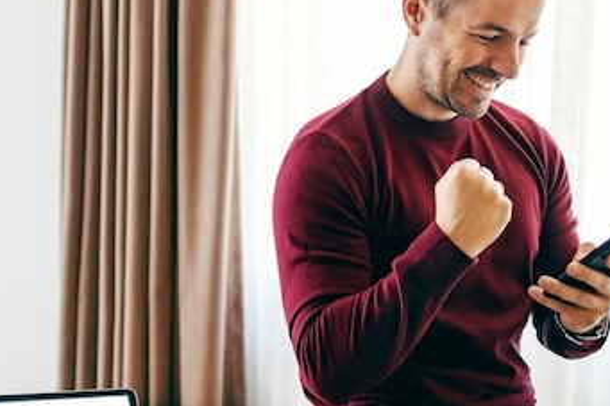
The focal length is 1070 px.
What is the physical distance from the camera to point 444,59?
4.89 feet

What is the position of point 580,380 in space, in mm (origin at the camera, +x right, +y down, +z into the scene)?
(539, 348, 2122)

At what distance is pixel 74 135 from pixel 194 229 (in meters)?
0.43

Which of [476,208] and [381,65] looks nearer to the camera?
[476,208]

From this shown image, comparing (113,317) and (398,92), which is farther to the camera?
(113,317)

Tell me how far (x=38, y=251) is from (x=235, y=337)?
74 centimetres

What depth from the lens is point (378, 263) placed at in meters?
1.50

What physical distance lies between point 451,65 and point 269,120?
3.44 feet

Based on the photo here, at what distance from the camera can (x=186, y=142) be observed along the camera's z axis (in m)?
2.44

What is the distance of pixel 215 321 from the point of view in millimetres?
2415

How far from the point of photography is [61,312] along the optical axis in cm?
263

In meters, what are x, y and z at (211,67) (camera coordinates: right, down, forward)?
(-0.21, -0.31, 2.44)

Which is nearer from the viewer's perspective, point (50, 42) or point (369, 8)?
point (369, 8)

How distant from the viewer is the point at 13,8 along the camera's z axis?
116 inches

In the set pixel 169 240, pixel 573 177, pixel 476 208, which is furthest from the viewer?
pixel 169 240

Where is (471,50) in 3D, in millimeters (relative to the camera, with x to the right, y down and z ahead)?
(222, -203, 1469)

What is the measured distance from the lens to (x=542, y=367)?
2.16 metres

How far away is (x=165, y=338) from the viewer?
98.5 inches

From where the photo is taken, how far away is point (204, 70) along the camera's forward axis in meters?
2.45

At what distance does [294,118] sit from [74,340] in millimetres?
802

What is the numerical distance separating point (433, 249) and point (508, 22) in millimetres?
362

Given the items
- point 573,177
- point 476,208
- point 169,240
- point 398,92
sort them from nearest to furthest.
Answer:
1. point 476,208
2. point 398,92
3. point 573,177
4. point 169,240

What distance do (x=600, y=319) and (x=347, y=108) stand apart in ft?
1.53
